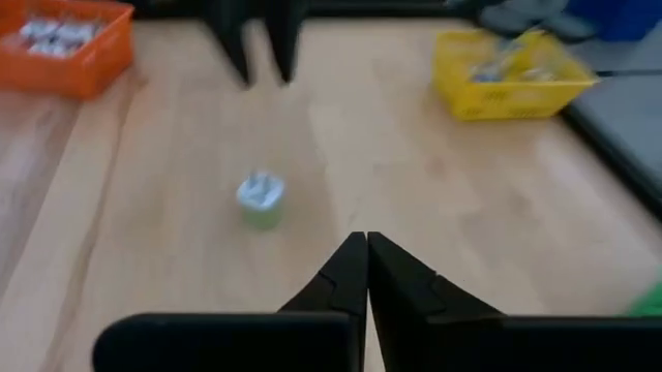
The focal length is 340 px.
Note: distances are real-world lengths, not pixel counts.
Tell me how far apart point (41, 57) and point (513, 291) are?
1.498ft

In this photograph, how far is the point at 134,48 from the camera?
42.3cm

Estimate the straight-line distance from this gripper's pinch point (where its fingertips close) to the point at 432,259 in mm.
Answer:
180

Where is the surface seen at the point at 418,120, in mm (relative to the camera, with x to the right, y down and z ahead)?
(96, -75, 381)

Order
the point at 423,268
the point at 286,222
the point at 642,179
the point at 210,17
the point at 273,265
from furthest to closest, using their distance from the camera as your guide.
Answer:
the point at 642,179 > the point at 286,222 > the point at 273,265 > the point at 210,17 > the point at 423,268

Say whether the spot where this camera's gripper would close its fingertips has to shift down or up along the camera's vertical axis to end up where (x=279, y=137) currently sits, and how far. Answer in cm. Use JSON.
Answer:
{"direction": "up", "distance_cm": 6.8}

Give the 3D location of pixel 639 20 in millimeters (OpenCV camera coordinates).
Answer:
(1824, -993, 1997)

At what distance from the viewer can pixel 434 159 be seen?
1.127ft

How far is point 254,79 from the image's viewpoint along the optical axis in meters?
0.404

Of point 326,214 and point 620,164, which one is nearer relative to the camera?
point 326,214

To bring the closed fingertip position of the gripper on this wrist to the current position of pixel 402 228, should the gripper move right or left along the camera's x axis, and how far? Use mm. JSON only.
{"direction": "right", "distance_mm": 48}

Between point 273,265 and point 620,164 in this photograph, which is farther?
point 620,164

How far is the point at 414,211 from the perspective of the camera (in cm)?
30.0

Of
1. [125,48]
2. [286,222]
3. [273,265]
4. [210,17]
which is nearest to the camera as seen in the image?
[210,17]

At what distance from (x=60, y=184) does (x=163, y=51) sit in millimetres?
221

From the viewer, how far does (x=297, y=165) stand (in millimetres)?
322

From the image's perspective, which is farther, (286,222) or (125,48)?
(125,48)

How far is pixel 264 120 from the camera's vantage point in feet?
1.178

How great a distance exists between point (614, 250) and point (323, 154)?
274 millimetres

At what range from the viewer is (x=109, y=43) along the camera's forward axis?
34.9 centimetres

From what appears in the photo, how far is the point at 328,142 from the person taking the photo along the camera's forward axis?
0.347 meters

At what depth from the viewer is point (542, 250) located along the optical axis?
285 millimetres

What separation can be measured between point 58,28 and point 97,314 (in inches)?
12.76

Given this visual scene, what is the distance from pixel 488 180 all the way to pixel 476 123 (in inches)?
3.40

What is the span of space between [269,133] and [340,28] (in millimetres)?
255

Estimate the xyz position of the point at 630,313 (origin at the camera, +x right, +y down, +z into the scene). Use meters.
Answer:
(0.221, 0.095, 0.249)

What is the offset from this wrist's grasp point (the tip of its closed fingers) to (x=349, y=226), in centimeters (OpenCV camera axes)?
(0.3, 1.5, 17.5)
